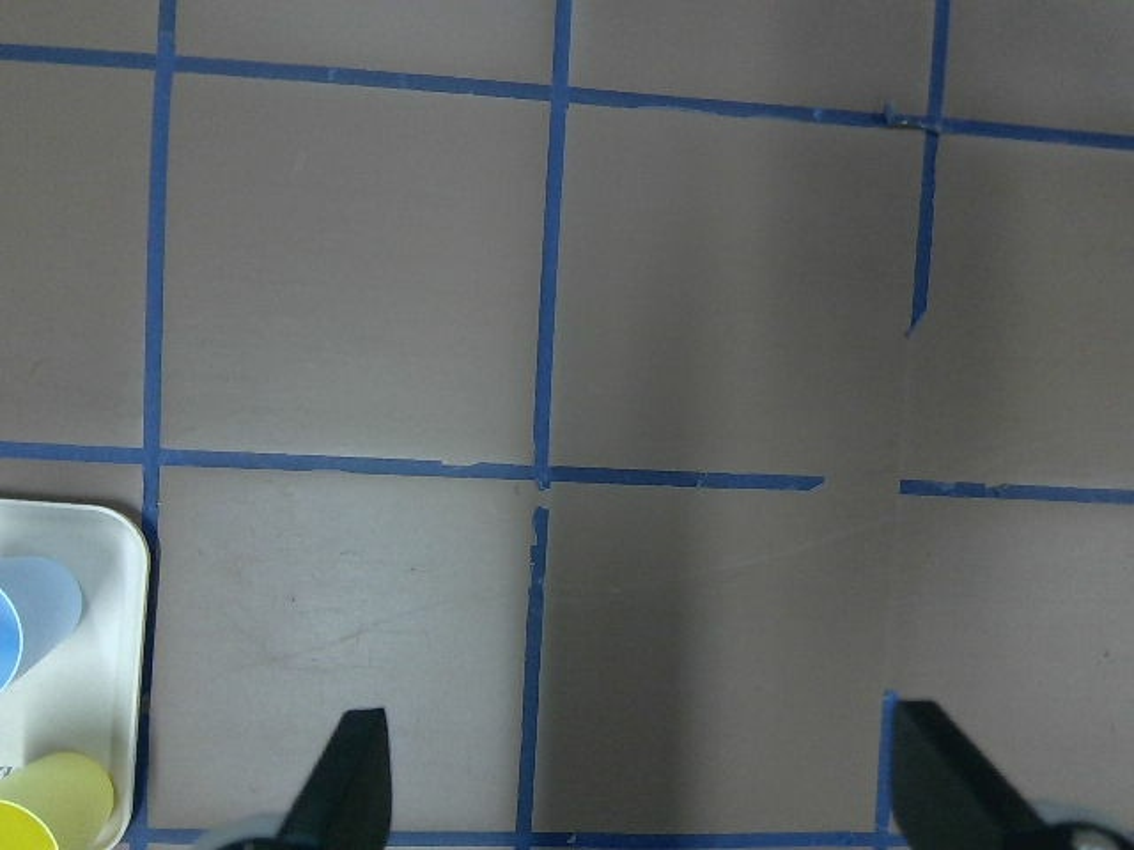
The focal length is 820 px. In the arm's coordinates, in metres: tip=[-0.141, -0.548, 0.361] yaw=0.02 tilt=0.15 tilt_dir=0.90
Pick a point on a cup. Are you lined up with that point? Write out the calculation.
Cup: at (57, 801)
Going straight down, the gripper lands at: (543, 518)
Offset right in the image ≈ -0.275 m
Offset up in the image ≈ -0.145 m
Image right, in the arm's axes = (cos(yaw), sin(yaw)) = (cos(0.02), sin(0.02)) = (1.000, 0.020)
Image up, in the arm's axes = (-sin(yaw), cos(yaw)) = (-0.020, 1.000)
Move = offset right * image right + offset up * image up = -0.275 * (1.000, 0.020) + (-0.145) * (-0.020, 1.000) = (-0.272, -0.150) m
Goal = tip + move = (-0.141, -0.548) + (-0.272, -0.150) = (-0.413, -0.698) m
Length of the move = sqrt((-0.272)^2 + (-0.150)^2) = 0.311 m
Lined up (within 0.02 m)? 0.311 >= 0.02, so no
